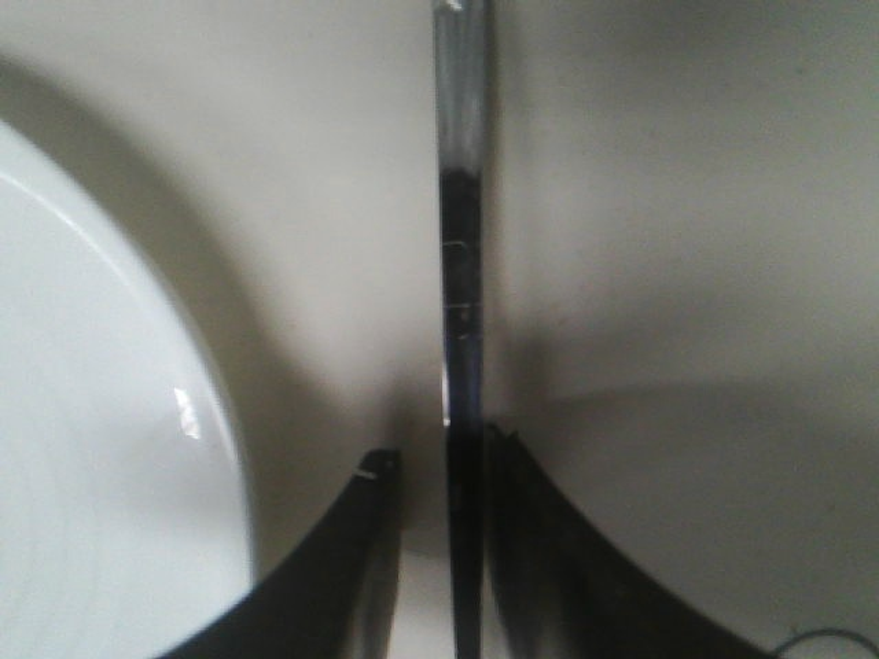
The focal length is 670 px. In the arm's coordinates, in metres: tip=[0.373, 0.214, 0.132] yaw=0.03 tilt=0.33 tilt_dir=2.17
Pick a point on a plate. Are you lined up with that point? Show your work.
Plate: pixel (127, 527)
Spot straight below the gripper: (459, 485)
Gap right in the picture: about -0.064 m
Gap up in the picture: about -0.008 m
Picture right, in the arm's axes = (cos(yaw), sin(yaw)) = (cos(0.03), sin(0.03)) = (1.000, 0.030)
Picture up, in the arm's axes = (-sin(yaw), cos(yaw)) = (-0.030, 1.000)
Move = gap right * picture right + gap up * picture up = -0.064 * (1.000, 0.030) + (-0.008) * (-0.030, 1.000) = (-0.064, -0.010) m
Goal = tip + move = (0.373, 0.214) + (-0.064, -0.010) = (0.309, 0.204) m
Length of the move = sqrt((-0.064)^2 + (-0.010)^2) = 0.065 m
Lined up (within 0.02 m)? 0.065 >= 0.02, so no
